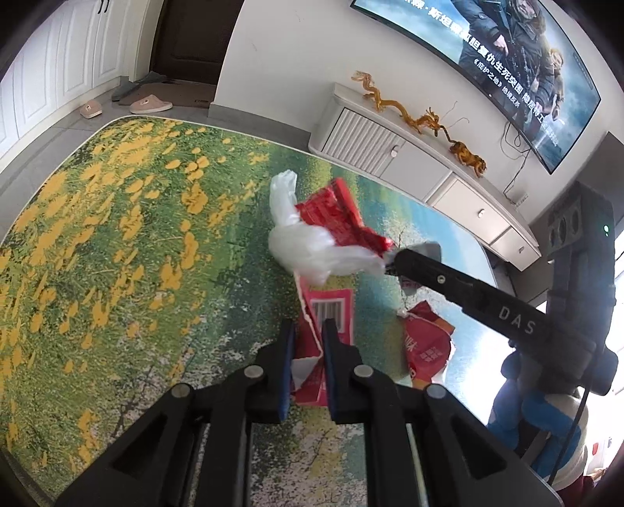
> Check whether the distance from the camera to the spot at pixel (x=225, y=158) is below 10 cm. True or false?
false
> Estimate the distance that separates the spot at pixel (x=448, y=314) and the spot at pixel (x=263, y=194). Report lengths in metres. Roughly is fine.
roughly 0.21 m
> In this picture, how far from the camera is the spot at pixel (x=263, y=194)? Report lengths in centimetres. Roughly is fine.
roughly 20 cm
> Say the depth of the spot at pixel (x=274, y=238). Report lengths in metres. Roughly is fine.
roughly 0.16 m
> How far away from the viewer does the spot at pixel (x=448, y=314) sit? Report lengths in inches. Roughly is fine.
roughly 8 in
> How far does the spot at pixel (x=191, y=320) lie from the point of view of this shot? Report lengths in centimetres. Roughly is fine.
roughly 12 cm
